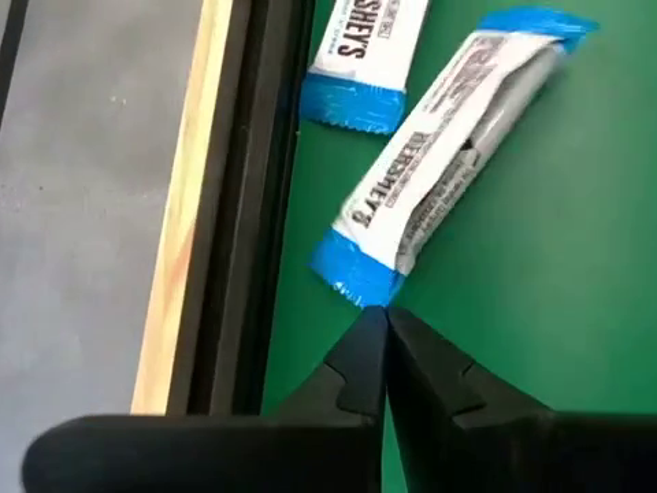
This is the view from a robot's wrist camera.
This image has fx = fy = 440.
- How far away does the slim white-and-blue wrapped bar at (444, 169) sit from the point where this was shot, in m? Number only.
= 0.115
- Which of the surface at (310, 199) or the surface at (129, 133) is the shorter distance from the camera?
= surface at (310, 199)
- Check whether the surface at (548, 421) lies at a greater depth than the surface at (338, 23). Return a boolean.
= false
- Would the surface at (623, 48) be more than 0.2m from the camera in this shot? Return a boolean.
= false
- I'd like the distance from the camera to the surface at (140, 158). In m, please. Number only.
= 1.221
